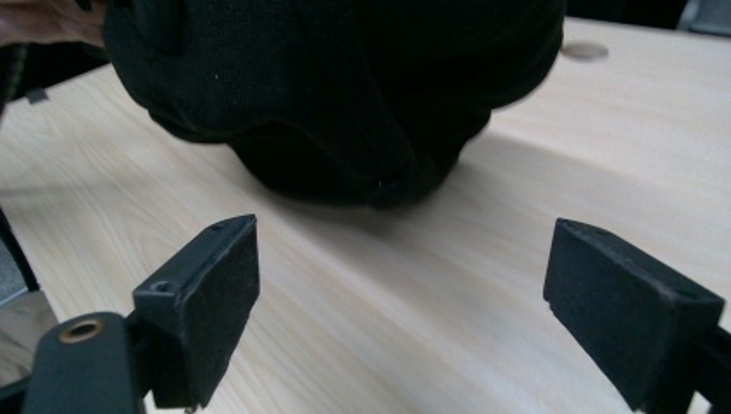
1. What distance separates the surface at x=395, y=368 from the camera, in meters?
Somewhere near 0.191 m.
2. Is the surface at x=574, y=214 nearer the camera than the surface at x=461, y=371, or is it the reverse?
The surface at x=461, y=371, by the look of it.
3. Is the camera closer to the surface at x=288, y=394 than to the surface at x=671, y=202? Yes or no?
Yes
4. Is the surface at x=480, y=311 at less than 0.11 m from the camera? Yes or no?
No
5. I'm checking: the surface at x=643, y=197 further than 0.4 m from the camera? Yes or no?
No
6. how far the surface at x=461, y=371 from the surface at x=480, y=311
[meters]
Estimated: 0.036 m.
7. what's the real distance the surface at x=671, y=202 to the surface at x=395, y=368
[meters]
Best guess: 0.208 m.
